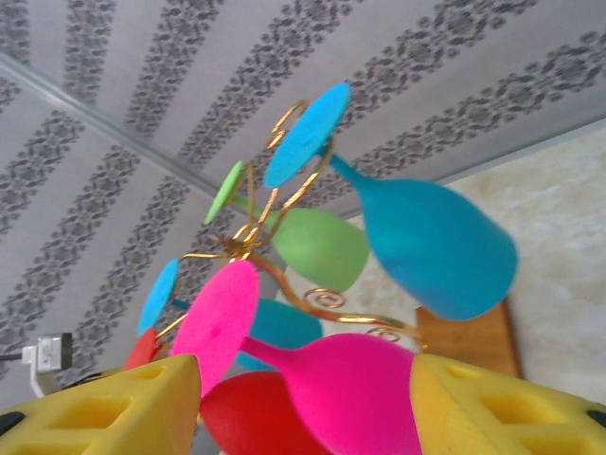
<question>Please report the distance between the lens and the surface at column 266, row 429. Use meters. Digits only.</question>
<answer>0.278</answer>
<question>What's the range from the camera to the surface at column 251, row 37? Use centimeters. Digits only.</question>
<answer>55.1</answer>
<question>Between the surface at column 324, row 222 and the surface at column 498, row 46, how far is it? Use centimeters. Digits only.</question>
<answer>30.6</answer>
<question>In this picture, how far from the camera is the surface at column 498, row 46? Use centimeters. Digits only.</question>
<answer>44.6</answer>
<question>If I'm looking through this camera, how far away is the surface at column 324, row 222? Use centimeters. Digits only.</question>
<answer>39.6</answer>
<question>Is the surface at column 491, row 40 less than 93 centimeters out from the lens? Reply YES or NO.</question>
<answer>YES</answer>
